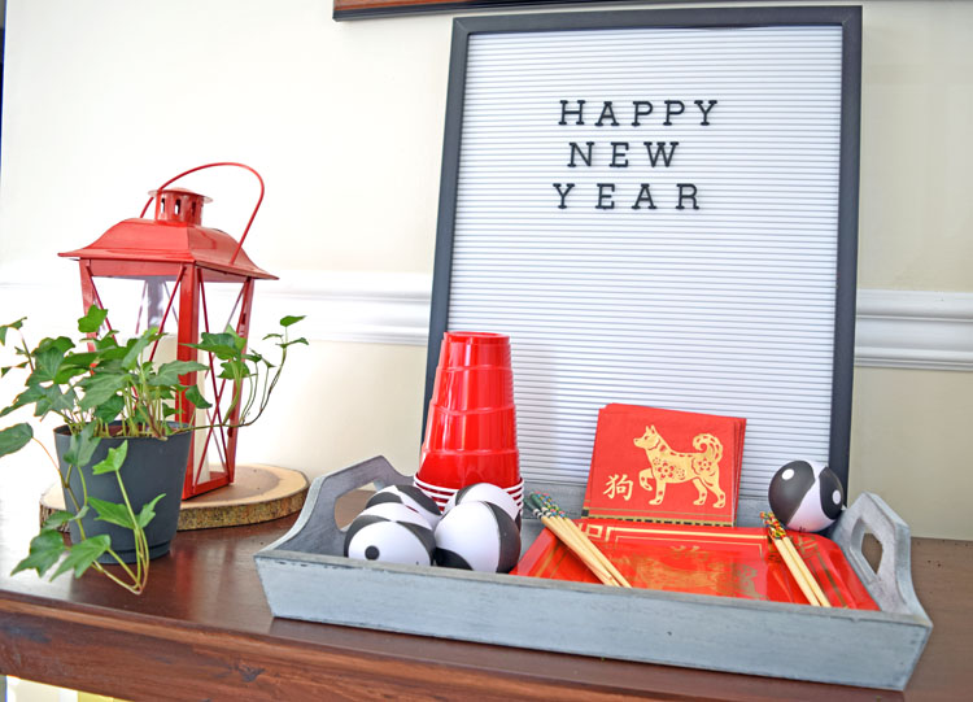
| camera proximity the red lacquer tray at column 701, row 561 vs the gray wooden tray at column 602, row 607 | The gray wooden tray |
| estimated width of the red metal lantern | 6 inches |
| the red plastic cup at column 471, row 415 maximum length | 5 inches |
